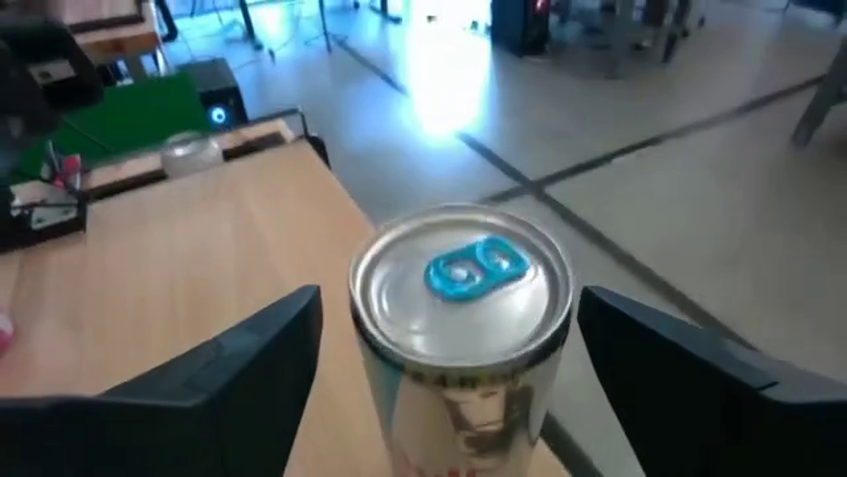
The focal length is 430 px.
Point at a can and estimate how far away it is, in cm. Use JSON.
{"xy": [463, 282], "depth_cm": 9.8}
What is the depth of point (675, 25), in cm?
292.3
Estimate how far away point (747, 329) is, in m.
1.386
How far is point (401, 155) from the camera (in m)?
2.310
